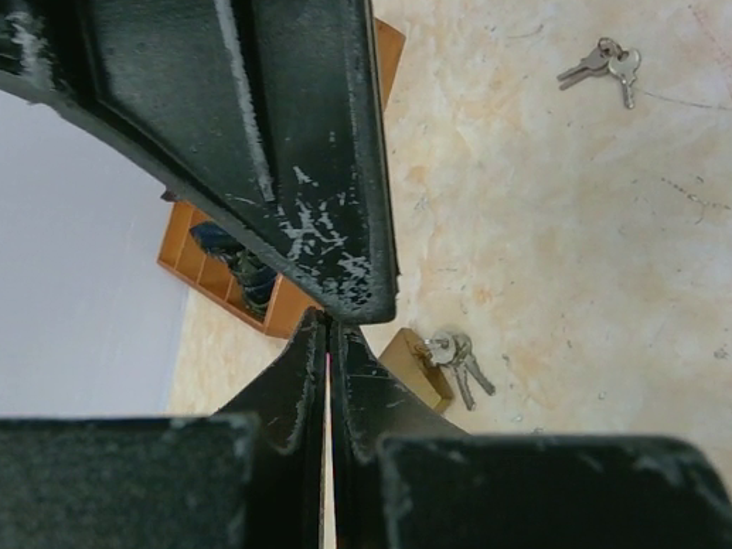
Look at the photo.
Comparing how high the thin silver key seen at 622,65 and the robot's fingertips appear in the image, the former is higher.
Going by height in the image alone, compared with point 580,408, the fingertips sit higher.
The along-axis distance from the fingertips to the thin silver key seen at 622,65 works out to 7 inches.
